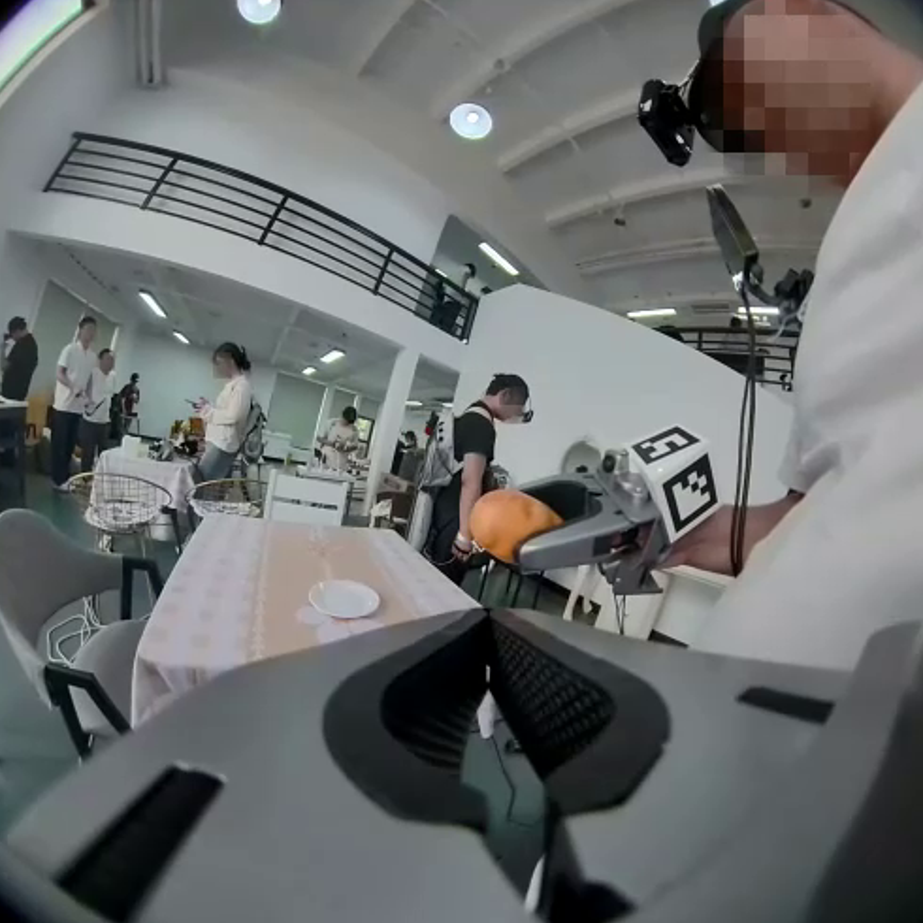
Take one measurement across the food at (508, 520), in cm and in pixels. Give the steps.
True size ≈ 6.5 cm
Endpoints: (473, 550), (535, 498)
Apparent size = √((535 − 473)² + (550 − 498)²) = 81 px
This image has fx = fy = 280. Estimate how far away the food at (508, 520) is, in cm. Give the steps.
Distance from the camera = focal length × true size ÷ apparent size = 280 × 6.5 ÷ 81 = 22.5 cm
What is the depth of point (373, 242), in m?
2.547
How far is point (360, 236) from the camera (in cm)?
243.0
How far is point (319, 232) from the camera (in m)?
2.142
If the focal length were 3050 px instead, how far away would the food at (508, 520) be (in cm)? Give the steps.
Distance from the camera = focal length × true size ÷ apparent size = 3050 × 6.5 ÷ 81 = 244.8 cm
